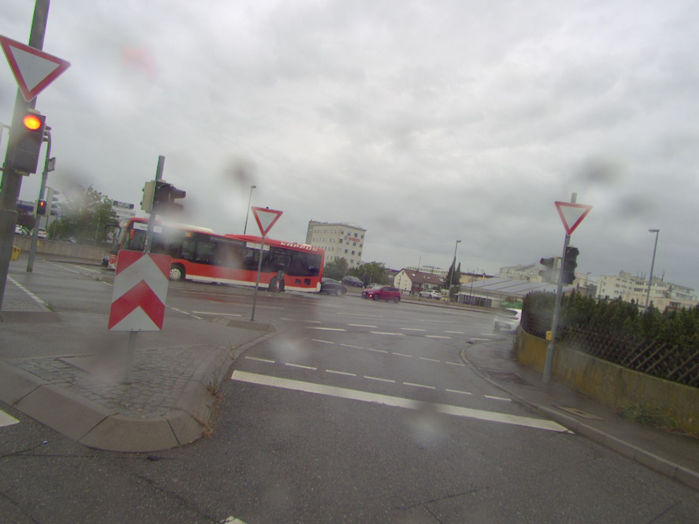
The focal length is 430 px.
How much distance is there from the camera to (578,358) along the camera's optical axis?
9.25m

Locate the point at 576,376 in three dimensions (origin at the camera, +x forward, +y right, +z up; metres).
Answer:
(9.17, 4.99, -2.42)

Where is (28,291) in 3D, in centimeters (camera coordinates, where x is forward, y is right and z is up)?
(1177, -842, -74)

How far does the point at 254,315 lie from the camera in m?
14.2

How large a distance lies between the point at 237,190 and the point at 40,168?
496cm

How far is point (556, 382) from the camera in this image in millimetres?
9905

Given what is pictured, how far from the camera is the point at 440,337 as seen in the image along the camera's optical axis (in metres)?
17.4

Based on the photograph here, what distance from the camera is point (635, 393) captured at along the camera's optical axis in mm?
7272

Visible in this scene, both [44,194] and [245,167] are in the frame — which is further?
[44,194]

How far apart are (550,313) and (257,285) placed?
18313 millimetres

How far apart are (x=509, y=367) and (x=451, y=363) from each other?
1.93 meters

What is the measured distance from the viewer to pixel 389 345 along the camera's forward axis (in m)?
12.4

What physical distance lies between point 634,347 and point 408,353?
5.25m

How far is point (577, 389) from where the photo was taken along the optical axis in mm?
9029

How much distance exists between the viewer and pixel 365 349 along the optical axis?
10.6m

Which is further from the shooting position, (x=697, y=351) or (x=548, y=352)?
(x=548, y=352)

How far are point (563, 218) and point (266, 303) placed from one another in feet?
43.7

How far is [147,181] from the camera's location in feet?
27.6

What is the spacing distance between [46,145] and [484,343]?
608 inches

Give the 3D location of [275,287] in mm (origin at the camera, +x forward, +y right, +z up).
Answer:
(24829, -4167, -1440)

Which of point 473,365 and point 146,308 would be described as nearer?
point 146,308

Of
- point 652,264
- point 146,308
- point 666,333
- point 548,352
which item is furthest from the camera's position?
point 652,264

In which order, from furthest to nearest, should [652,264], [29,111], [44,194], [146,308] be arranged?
1. [652,264]
2. [44,194]
3. [29,111]
4. [146,308]
